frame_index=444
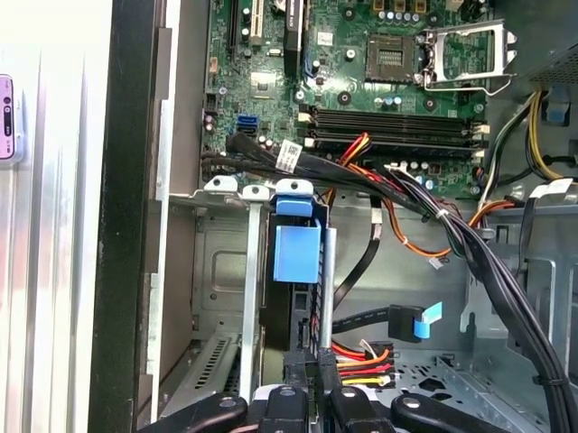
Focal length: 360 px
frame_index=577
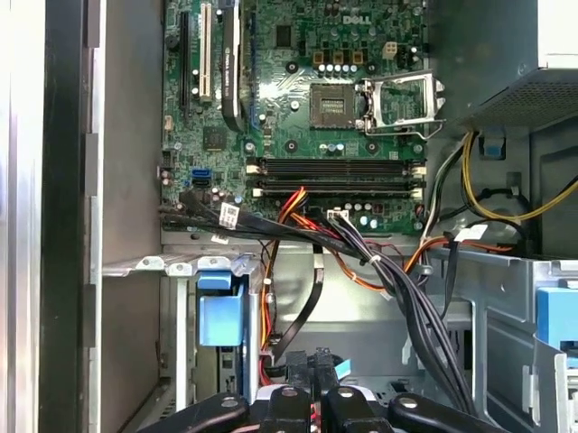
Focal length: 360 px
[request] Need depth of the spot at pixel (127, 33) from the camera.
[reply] 25.8cm
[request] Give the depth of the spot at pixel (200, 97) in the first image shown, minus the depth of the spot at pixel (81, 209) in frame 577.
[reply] 11.8cm
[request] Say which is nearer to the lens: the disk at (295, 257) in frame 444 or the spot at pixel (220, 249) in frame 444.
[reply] the disk at (295, 257) in frame 444
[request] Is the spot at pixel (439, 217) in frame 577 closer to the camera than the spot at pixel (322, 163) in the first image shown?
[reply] no
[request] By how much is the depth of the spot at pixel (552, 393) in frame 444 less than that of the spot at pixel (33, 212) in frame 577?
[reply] 15.3cm
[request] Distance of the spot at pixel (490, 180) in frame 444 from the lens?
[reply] 30.1cm
